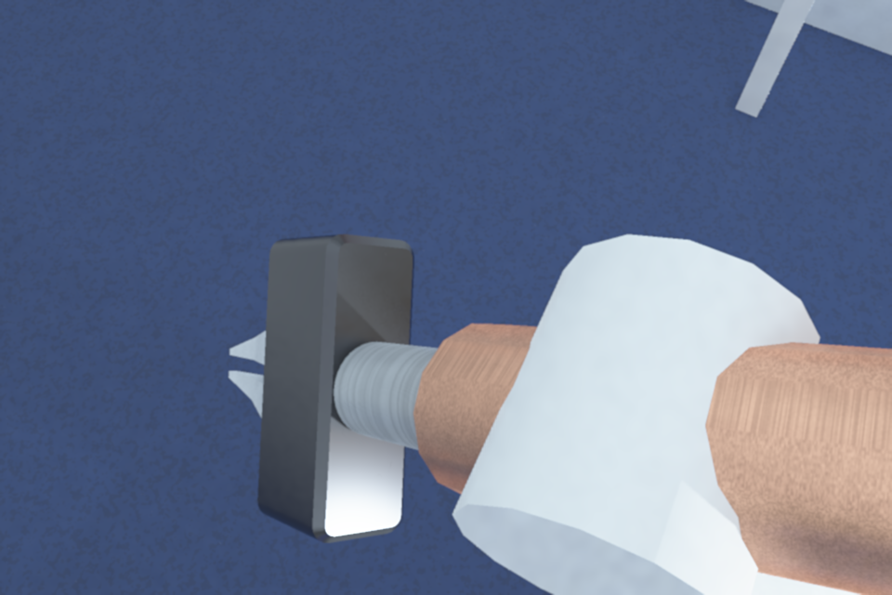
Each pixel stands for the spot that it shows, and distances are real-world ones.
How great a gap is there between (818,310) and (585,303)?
5.379ft

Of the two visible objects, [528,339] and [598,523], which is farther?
[528,339]

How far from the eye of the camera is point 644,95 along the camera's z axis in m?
1.986

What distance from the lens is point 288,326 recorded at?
14.52 inches

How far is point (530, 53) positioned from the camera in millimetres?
2049

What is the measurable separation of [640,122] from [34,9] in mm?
1544

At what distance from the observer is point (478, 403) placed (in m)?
0.257

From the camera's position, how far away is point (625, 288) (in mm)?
230

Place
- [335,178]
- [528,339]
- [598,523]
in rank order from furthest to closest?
[335,178], [528,339], [598,523]

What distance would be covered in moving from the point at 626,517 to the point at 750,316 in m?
0.067

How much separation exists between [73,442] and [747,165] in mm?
1533

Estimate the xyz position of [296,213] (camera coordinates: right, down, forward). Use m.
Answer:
(-0.326, -0.184, 1.815)

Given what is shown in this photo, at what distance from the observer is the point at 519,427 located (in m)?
0.222

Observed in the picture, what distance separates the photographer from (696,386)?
8.31 inches

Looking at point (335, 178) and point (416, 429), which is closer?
point (416, 429)

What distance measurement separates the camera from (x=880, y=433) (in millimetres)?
188

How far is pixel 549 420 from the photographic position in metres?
0.214

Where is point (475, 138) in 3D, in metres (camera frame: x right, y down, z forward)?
(0.068, -0.366, 1.918)

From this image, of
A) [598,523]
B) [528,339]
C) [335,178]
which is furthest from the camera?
[335,178]

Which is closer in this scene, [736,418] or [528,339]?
[736,418]

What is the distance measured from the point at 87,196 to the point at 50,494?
0.666 m

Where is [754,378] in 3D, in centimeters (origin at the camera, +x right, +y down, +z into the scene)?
(7.7, 2.0, 20.8)
